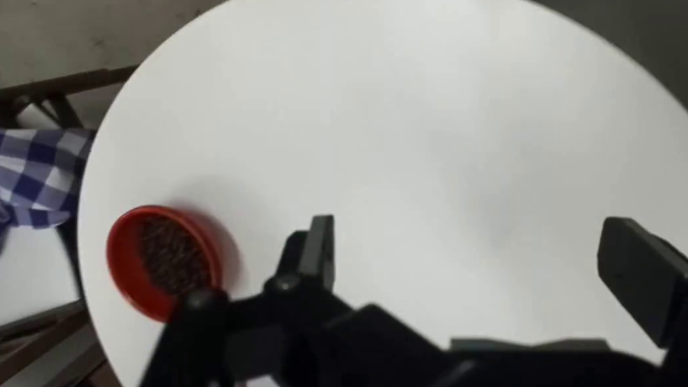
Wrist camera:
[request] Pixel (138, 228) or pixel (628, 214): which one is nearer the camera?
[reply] Pixel (628, 214).
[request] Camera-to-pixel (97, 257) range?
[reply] 76.8cm.
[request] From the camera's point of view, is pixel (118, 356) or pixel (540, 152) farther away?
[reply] Pixel (118, 356).
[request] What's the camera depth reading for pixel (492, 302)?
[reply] 58.4cm.
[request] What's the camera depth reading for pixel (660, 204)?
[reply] 48.6cm.
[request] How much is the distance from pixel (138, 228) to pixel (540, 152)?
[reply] 52.3cm.
